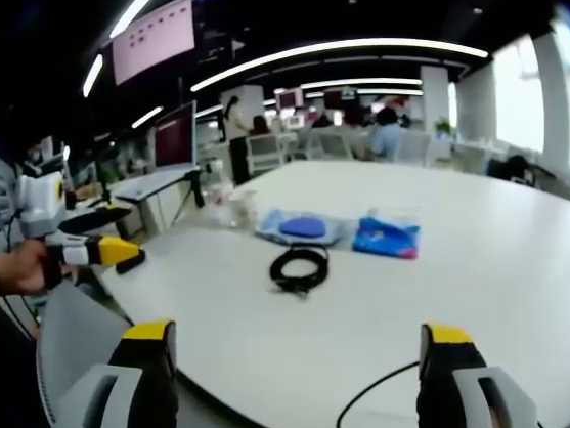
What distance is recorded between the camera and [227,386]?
0.610 feet

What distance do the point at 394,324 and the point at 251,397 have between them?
0.203m

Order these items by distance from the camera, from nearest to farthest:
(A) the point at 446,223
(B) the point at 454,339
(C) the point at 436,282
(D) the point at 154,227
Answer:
(B) the point at 454,339, (C) the point at 436,282, (A) the point at 446,223, (D) the point at 154,227

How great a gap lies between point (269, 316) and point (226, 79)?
610.5 cm

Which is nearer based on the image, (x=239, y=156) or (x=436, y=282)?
(x=436, y=282)

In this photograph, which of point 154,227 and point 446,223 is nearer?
point 446,223

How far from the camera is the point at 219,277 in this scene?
15.00 inches

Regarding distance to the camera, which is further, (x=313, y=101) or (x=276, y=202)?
(x=313, y=101)

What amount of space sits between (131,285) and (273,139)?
8.672 ft

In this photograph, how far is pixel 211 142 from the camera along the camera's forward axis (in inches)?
199.59

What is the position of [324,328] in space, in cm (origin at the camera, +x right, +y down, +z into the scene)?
(5.2, 14.9, 25.3)

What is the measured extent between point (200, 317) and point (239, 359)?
10.7cm

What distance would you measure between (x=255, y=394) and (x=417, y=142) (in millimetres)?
2289

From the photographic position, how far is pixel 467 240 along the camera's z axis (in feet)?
1.179

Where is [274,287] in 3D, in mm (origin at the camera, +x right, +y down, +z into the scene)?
(-17, 120, 343)

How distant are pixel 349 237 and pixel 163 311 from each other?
0.389 meters

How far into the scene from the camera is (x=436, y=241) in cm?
38.2

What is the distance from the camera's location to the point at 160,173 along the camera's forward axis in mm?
804

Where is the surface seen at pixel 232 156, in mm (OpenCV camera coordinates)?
(-899, -1003, 3589)

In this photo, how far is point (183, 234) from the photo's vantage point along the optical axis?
57.5cm

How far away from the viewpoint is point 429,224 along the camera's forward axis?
0.447 meters

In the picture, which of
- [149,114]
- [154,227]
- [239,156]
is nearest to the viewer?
[154,227]

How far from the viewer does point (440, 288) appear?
26.7cm
